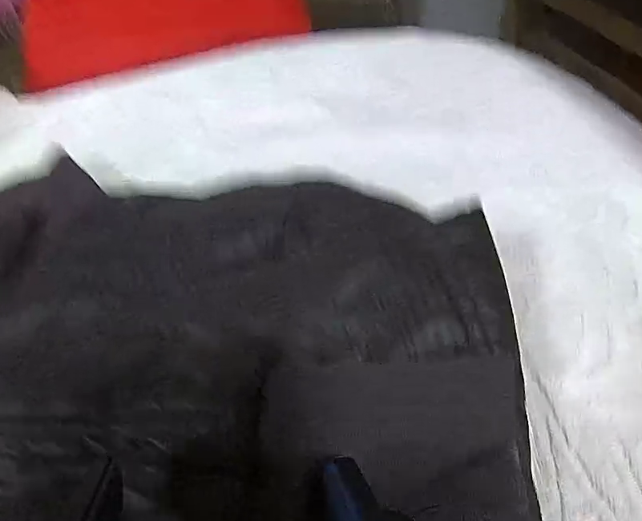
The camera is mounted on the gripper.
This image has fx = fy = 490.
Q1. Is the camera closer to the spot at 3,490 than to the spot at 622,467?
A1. Yes.

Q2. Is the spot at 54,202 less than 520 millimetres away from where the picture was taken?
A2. Yes.

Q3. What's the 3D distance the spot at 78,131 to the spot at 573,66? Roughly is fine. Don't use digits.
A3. Eight hundred six millimetres.

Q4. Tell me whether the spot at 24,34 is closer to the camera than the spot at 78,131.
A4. No.

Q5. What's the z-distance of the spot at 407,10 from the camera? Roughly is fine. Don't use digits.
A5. Eight hundred forty-seven millimetres.

